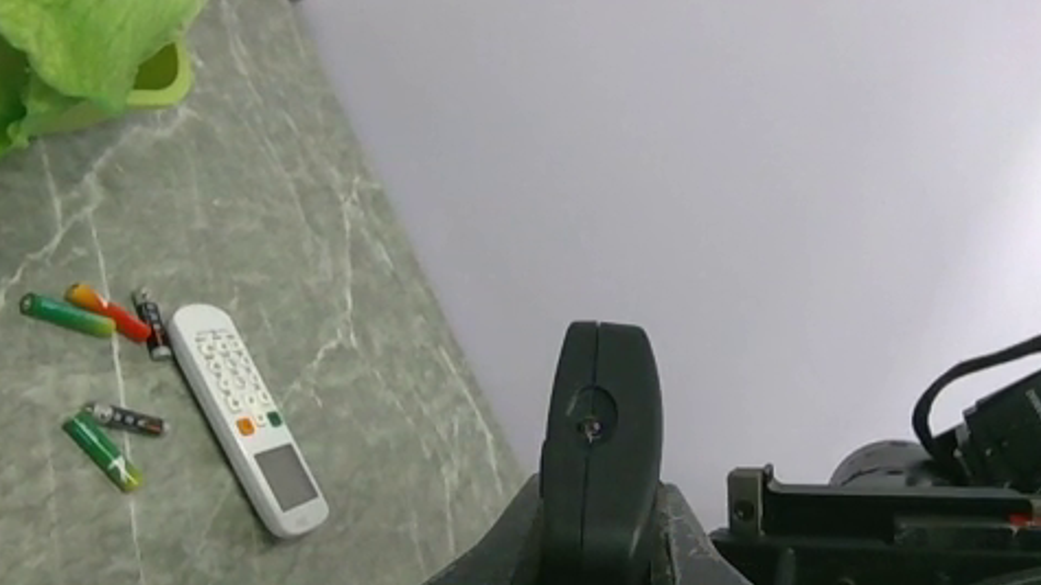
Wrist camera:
longest extent of the white remote	0.144 meters
the white remote aperture needed	0.039 meters
the white remote camera range	0.482 meters
